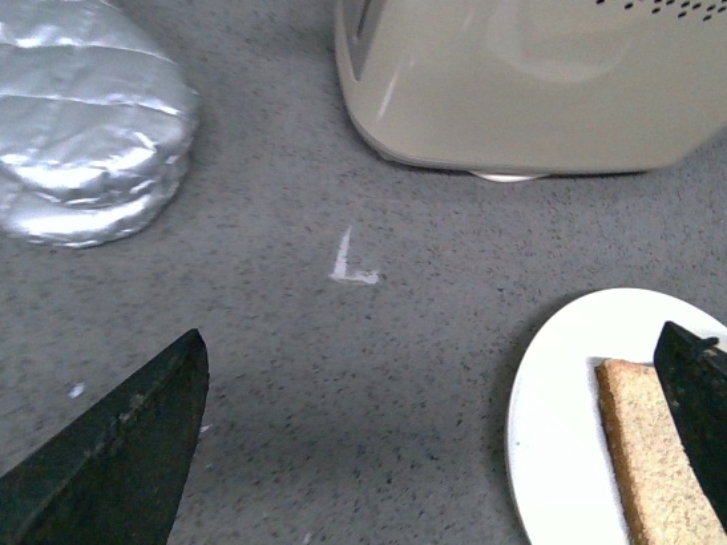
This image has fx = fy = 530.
Query: to point at the plate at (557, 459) how must the gripper move in left right and up down
Use centimeters.
Result: Right: 8.2 cm / down: 15.9 cm
Query: Find the gripper displacement, left-right and up-down in the camera view, that aligns it with the bread. Use centimeters.
Result: Right: 12.4 cm / down: 17.2 cm
Query: The bread: how far in front of the fingers, along the direction the hand points? Use centimeters.
Result: 7.7 cm
